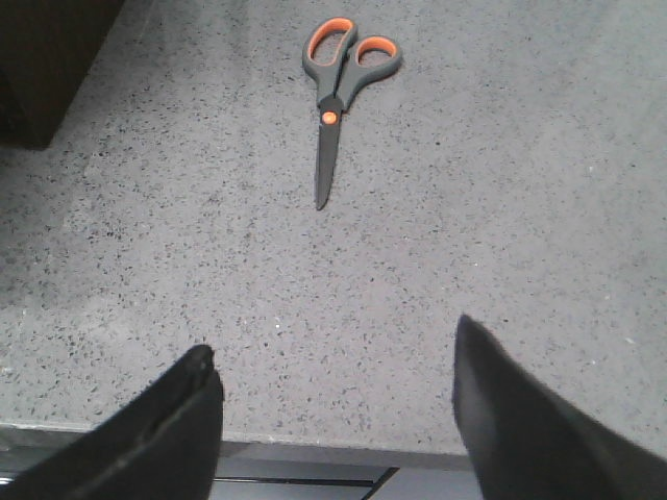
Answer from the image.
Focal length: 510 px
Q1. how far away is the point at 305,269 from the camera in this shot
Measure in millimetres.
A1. 305 mm

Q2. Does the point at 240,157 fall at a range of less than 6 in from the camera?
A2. no

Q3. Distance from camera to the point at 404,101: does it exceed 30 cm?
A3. yes

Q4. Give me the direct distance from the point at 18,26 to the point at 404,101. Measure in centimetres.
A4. 25.8 cm

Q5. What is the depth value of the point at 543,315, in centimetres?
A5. 30.3 cm

